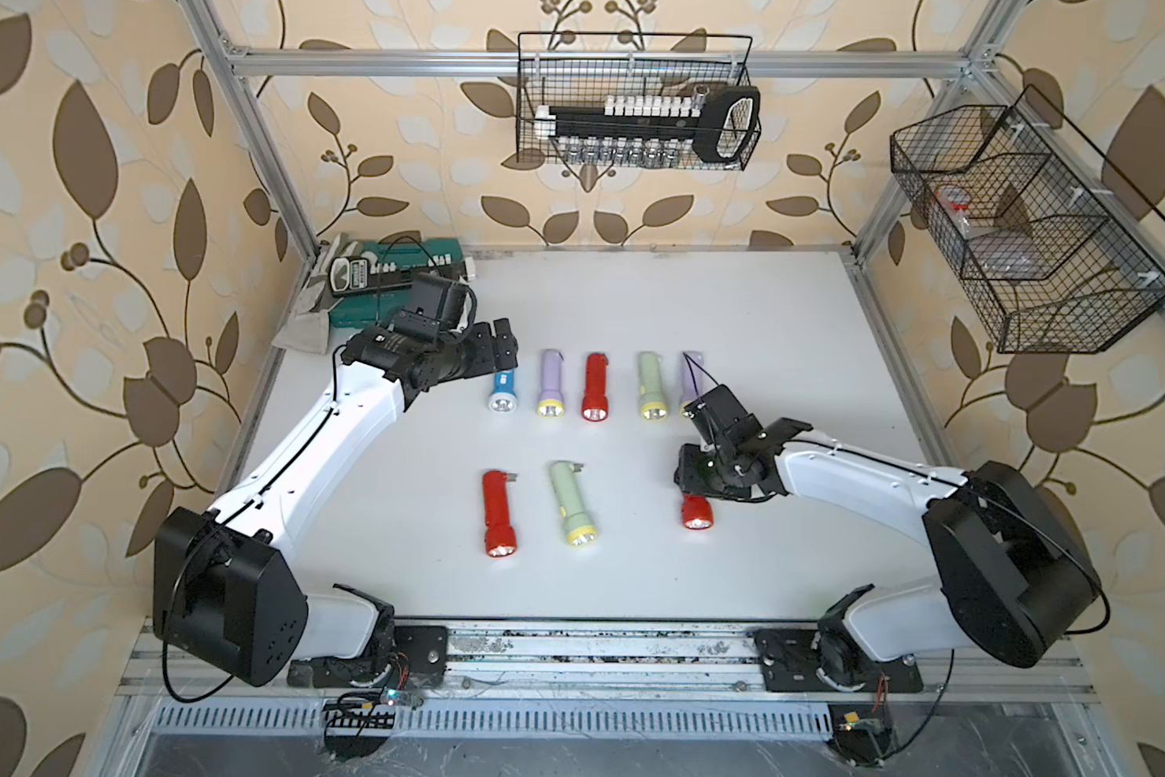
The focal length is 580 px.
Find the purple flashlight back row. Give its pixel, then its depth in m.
(550, 405), 0.964 m
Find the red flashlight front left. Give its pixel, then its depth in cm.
(501, 538), 83.4 cm
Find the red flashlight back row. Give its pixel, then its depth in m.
(595, 407), 0.964 m
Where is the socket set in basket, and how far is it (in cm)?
(721, 124), 84.8 cm
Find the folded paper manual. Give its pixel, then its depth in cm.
(308, 331), 109.3 cm
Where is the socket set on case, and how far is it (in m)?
(344, 276), 1.099 m
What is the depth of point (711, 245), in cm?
126.4
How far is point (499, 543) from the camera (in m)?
0.833
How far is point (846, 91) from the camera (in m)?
0.980
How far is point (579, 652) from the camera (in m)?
0.766
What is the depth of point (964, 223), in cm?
73.8
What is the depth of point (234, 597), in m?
0.440
